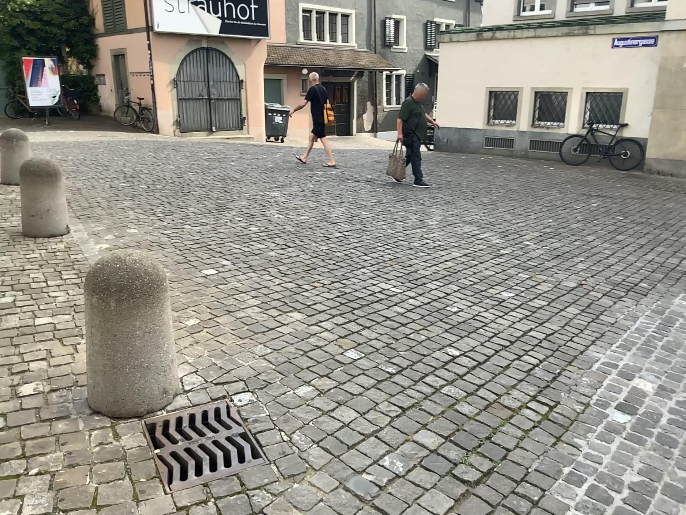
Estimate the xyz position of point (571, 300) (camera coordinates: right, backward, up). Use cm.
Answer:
(177, -433, -32)

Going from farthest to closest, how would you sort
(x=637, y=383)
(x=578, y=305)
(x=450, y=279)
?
1. (x=450, y=279)
2. (x=578, y=305)
3. (x=637, y=383)

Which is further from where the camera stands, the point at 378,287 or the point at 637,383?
the point at 378,287

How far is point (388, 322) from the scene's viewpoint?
3656 millimetres

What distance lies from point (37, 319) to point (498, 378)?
264cm

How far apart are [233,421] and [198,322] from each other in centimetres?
107

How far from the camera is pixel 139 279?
93.3 inches

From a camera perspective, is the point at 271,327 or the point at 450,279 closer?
the point at 271,327

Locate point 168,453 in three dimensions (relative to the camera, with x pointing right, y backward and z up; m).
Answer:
(-0.67, -2.26, -0.77)

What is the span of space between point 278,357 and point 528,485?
1.40 m

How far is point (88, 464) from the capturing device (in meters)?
2.14

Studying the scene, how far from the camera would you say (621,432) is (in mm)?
2641

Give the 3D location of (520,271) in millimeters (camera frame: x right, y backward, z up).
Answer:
(1588, -4969, -114)

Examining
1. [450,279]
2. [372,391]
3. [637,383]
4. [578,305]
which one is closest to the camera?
[372,391]

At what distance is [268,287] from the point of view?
4.11 metres

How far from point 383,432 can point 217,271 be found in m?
2.29

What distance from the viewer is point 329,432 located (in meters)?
2.42

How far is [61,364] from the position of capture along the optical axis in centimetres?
284

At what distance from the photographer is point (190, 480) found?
210 centimetres

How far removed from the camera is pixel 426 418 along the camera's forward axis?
2.59 meters

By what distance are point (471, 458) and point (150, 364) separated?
4.62ft

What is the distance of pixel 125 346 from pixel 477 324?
2.24 metres

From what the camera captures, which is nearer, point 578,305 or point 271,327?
point 271,327
